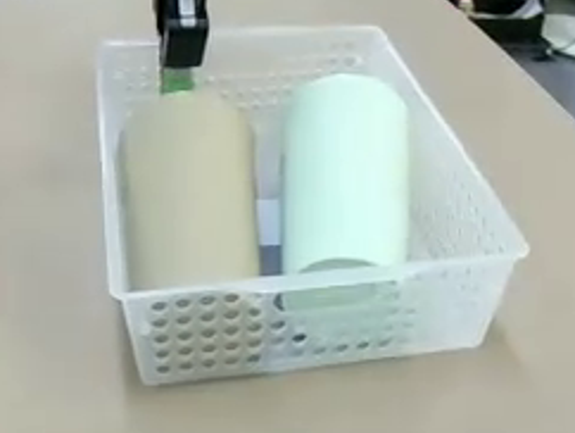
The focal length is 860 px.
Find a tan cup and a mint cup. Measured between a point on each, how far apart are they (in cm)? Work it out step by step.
Tan cup: pixel (191, 182), depth ≈ 45.9 cm
Mint cup: pixel (348, 172), depth ≈ 46.2 cm
Difference across the image ≈ 8.5 cm
Depth difference = 46.2 - 45.9 = 0.3 cm
Straight-line distance = sqrt(difference across the image^2 + depth difference^2) = sqrt(8.5^2 + 0.3^2) = 8.5 cm
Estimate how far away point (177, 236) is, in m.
0.445
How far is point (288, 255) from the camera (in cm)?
45.5
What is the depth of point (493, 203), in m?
0.447
